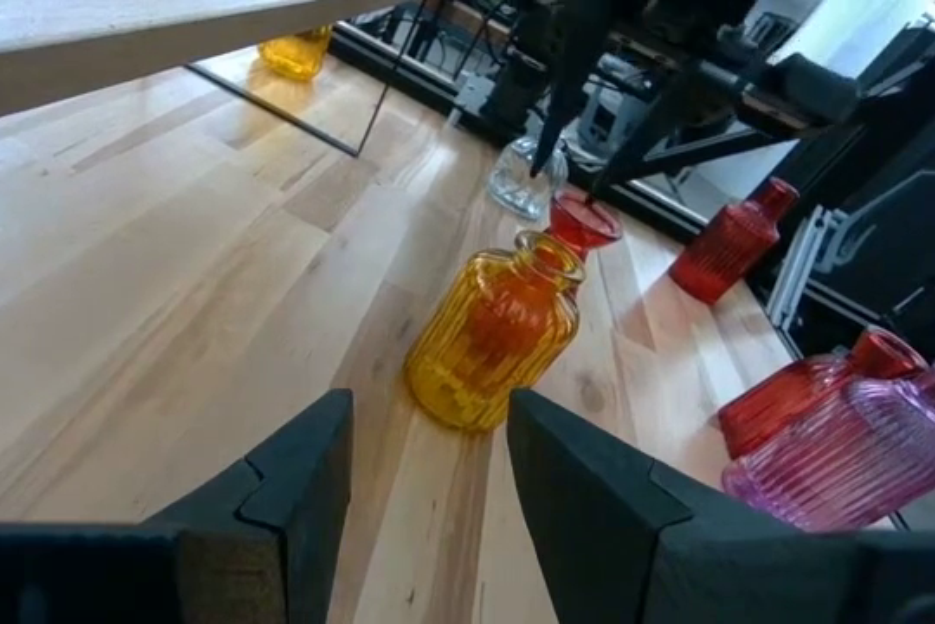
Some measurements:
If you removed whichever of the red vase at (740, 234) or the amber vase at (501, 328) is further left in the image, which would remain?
the red vase
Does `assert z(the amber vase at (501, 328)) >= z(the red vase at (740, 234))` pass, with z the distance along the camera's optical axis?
no
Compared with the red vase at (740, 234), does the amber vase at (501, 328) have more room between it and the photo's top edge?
yes
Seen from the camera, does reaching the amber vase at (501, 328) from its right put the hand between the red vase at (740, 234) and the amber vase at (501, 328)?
yes
